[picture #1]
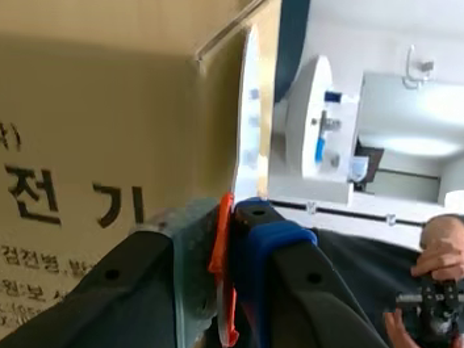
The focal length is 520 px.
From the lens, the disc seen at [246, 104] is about 0.14 metres away.
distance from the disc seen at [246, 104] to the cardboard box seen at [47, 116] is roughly 0.05 metres
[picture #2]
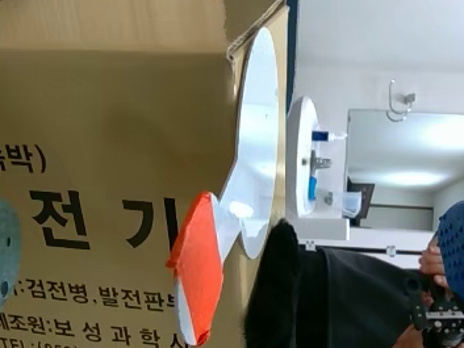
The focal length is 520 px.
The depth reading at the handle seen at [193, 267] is 0.09 metres.
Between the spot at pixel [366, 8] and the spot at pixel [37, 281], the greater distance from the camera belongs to the spot at pixel [366, 8].
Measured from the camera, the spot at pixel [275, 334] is 0.17 metres away.
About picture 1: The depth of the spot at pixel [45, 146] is 0.15 metres.
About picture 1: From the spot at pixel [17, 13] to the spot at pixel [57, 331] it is 0.11 metres.
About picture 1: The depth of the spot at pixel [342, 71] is 2.69 metres.
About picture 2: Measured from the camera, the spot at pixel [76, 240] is 0.16 metres away.
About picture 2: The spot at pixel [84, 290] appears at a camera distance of 0.16 metres.
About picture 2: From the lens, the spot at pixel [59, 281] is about 0.17 metres away.
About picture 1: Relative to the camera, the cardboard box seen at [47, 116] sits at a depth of 0.14 metres.
